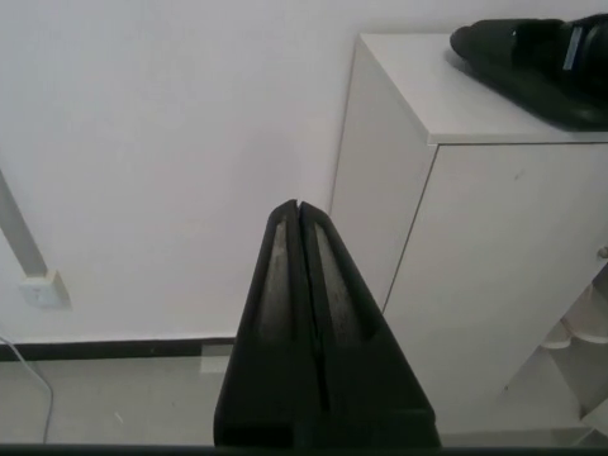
**How far does the camera sit from pixel (84, 117)?**
25.9 inches

**Measure the straight-line distance from pixel (84, 117) to pixel (200, 23).**
9.8 inches

**Is pixel (495, 71) at a shallower depth than pixel (217, 316)? True or false?**
True

**Work out how far pixel (265, 93) is from the camera's viewpoint.**
26.7 inches

**How far does pixel (131, 33) lie from the point of view of this shot?**
23.3 inches

**Not the pixel distance, the real one: how far is pixel (265, 93) from pixel (495, 71)?**
13.4 inches

**Estimate depth: pixel (200, 23).**
23.6 inches

**What distance is pixel (542, 304) from the camera at?**
24.4 inches

